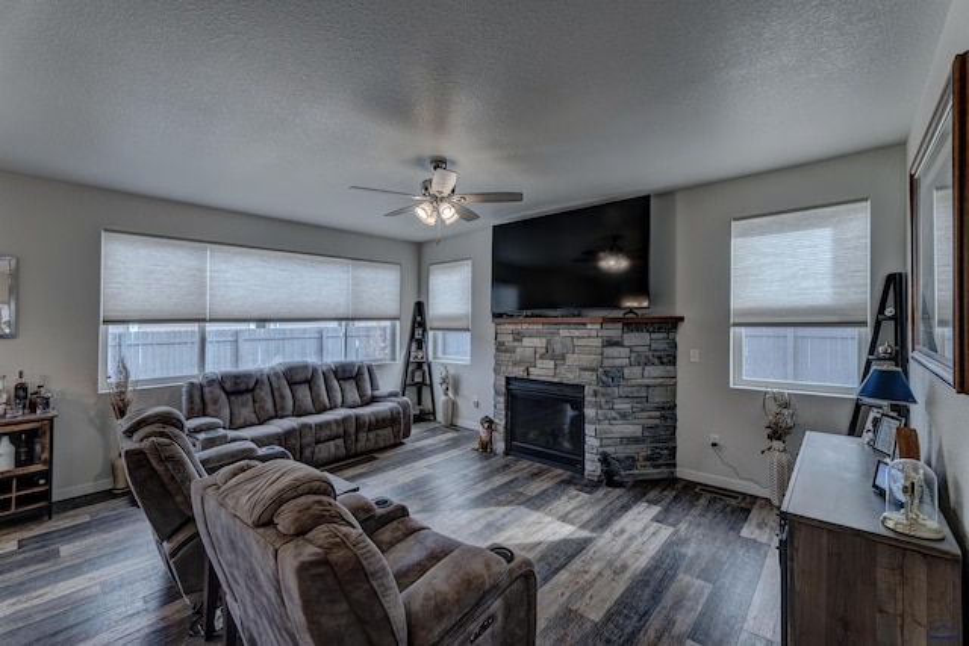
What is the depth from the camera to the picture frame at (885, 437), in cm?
220.9
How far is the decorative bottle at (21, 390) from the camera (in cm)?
329.5
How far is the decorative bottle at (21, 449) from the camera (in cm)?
326.3
